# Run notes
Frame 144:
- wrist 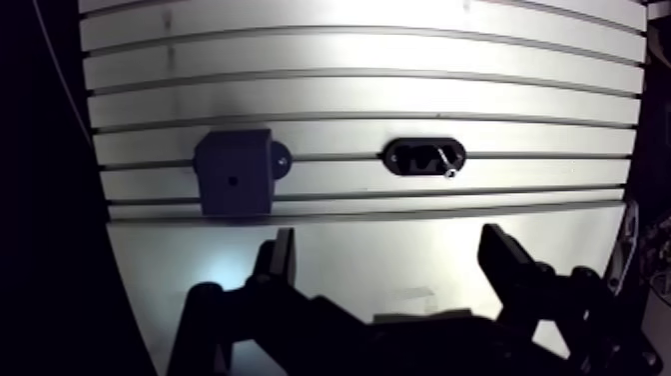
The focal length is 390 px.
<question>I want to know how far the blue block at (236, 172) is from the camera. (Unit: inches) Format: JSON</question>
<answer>{"estimate_in": 15.1}</answer>
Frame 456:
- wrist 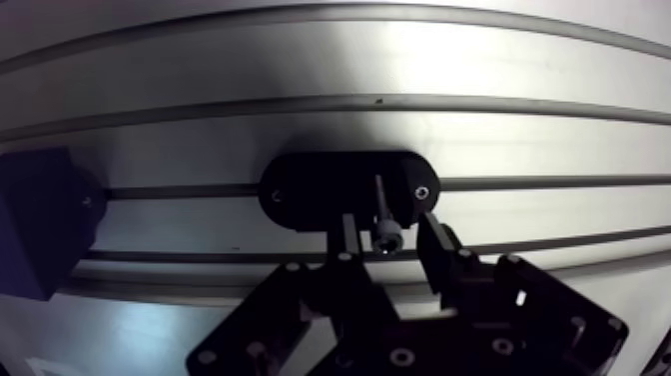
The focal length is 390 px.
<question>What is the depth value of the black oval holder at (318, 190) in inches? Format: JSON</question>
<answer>{"estimate_in": 8.4}</answer>
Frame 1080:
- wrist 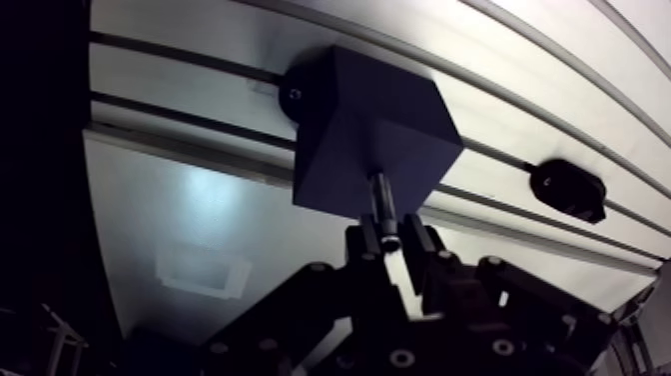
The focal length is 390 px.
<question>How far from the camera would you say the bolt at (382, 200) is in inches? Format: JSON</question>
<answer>{"estimate_in": 7.4}</answer>
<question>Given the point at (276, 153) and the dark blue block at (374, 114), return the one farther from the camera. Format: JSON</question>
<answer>{"estimate": "point at (276, 153)"}</answer>
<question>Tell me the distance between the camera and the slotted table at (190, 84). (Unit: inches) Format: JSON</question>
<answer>{"estimate_in": 9.6}</answer>
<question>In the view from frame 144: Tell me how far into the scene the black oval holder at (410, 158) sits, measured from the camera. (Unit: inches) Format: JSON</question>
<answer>{"estimate_in": 17.4}</answer>
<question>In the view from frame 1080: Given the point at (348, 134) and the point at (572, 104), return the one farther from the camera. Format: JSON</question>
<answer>{"estimate": "point at (572, 104)"}</answer>
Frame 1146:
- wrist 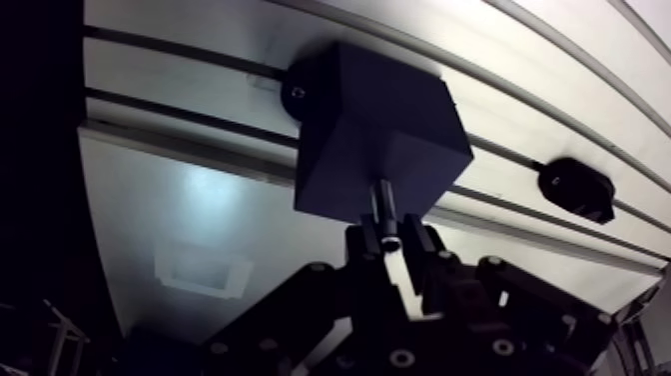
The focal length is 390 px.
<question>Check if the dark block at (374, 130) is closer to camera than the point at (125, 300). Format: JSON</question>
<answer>{"estimate": true}</answer>
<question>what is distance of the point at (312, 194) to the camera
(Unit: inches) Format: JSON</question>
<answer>{"estimate_in": 8.2}</answer>
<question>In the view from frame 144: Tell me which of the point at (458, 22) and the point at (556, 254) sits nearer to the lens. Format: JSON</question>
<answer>{"estimate": "point at (458, 22)"}</answer>
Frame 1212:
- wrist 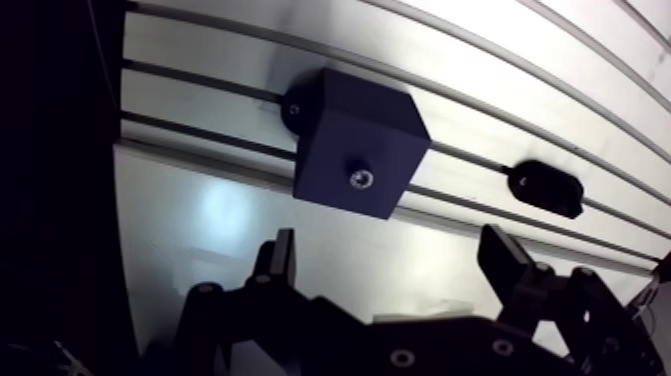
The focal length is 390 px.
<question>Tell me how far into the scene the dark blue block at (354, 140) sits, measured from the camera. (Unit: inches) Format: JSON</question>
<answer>{"estimate_in": 9.6}</answer>
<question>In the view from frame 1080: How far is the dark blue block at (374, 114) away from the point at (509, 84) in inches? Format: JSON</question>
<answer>{"estimate_in": 5.0}</answer>
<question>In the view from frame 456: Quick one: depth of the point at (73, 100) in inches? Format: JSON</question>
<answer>{"estimate_in": 7.9}</answer>
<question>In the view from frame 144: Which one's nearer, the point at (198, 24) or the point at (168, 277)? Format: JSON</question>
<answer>{"estimate": "point at (198, 24)"}</answer>
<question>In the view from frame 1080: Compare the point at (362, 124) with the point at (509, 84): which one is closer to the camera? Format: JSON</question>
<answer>{"estimate": "point at (362, 124)"}</answer>
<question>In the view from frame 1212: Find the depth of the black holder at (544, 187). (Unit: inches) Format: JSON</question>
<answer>{"estimate_in": 13.1}</answer>
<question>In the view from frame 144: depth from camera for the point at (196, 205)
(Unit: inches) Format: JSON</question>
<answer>{"estimate_in": 18.5}</answer>
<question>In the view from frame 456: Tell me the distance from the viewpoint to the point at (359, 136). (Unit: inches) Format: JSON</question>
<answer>{"estimate_in": 8.3}</answer>
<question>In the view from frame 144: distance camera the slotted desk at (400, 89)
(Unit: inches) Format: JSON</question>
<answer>{"estimate_in": 16.7}</answer>
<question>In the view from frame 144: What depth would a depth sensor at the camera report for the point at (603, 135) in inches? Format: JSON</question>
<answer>{"estimate_in": 17.9}</answer>
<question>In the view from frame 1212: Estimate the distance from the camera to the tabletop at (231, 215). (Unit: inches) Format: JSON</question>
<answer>{"estimate_in": 14.3}</answer>
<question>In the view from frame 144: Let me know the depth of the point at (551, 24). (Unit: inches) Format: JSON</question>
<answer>{"estimate_in": 15.5}</answer>
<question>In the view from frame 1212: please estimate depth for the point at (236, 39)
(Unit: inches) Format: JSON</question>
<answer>{"estimate_in": 10.5}</answer>
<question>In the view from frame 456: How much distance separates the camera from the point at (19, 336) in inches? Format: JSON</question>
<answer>{"estimate_in": 11.3}</answer>
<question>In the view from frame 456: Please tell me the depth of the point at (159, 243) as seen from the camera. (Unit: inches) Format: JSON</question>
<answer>{"estimate_in": 9.6}</answer>
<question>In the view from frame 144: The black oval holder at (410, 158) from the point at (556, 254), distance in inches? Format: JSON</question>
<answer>{"estimate_in": 12.0}</answer>
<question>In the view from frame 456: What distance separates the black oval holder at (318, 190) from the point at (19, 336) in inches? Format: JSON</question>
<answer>{"estimate_in": 14.1}</answer>
